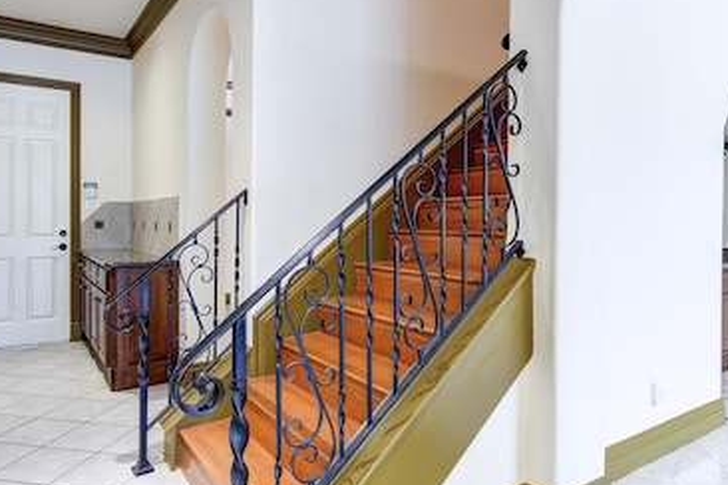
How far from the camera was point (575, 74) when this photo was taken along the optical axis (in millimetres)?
1915

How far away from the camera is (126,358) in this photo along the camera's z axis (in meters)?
3.64

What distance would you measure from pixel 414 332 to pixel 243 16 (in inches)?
73.6

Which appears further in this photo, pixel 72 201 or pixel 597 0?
pixel 72 201

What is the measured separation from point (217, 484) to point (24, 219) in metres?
3.90

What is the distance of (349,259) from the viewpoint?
3079 millimetres

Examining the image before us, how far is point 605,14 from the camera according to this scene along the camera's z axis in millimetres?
1992

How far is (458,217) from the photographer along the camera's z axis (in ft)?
9.85

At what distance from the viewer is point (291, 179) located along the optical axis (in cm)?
285

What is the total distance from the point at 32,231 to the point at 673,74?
5139mm

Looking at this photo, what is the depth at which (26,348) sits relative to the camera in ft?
15.5

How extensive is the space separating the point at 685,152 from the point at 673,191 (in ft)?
0.72

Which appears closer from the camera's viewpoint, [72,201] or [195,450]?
[195,450]

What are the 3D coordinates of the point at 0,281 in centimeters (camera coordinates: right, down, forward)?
(-324, 33, 472)

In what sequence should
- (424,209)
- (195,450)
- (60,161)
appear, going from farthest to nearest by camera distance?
(60,161)
(424,209)
(195,450)

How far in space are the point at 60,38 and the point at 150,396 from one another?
3470 millimetres

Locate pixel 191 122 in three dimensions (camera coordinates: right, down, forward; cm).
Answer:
(-123, -87, 375)

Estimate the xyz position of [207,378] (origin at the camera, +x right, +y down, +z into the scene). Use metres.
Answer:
(-0.40, 0.34, 1.36)

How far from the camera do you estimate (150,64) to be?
4596mm

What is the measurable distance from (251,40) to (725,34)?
2.55 meters

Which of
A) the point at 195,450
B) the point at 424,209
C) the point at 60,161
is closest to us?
the point at 195,450

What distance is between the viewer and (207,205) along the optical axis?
382 centimetres

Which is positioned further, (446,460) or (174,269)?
(174,269)
